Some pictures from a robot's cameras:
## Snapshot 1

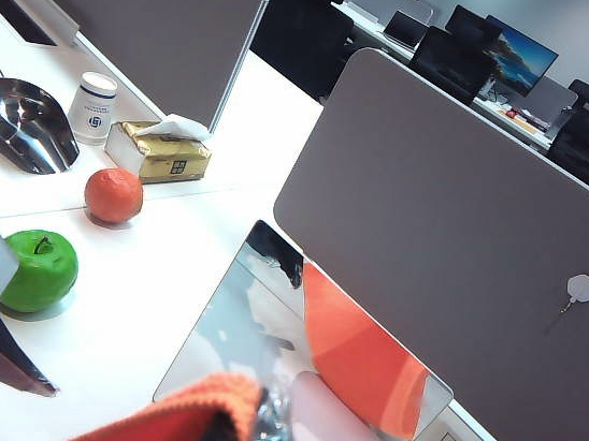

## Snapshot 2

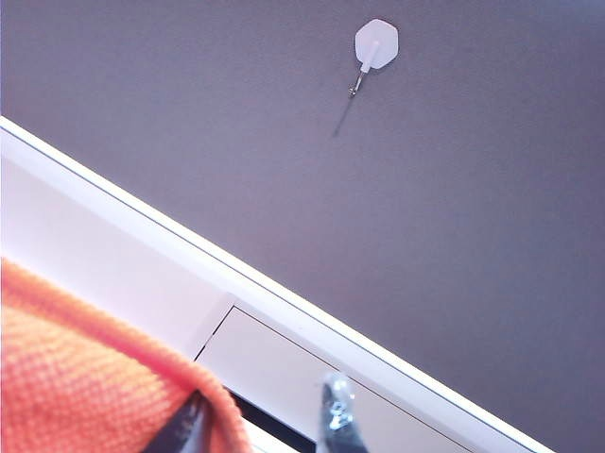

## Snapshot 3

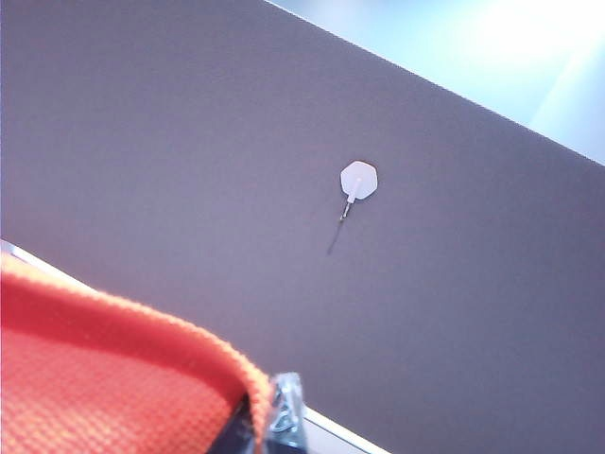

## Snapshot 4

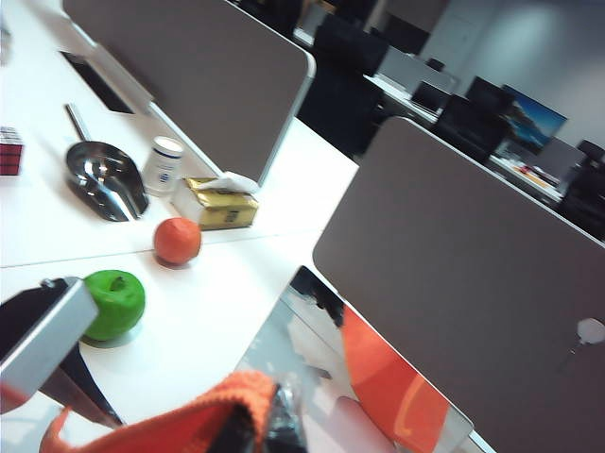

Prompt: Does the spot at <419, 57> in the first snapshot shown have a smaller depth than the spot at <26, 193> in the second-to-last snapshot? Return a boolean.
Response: false

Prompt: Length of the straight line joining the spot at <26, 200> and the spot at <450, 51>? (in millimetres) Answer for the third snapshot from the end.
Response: 370 mm

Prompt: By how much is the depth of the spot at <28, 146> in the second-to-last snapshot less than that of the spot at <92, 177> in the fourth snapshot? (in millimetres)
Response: 319 mm

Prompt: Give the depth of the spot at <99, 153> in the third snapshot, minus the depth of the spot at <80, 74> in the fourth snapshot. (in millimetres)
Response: -764 mm

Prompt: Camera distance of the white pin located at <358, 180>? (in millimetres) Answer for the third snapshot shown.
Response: 356 mm

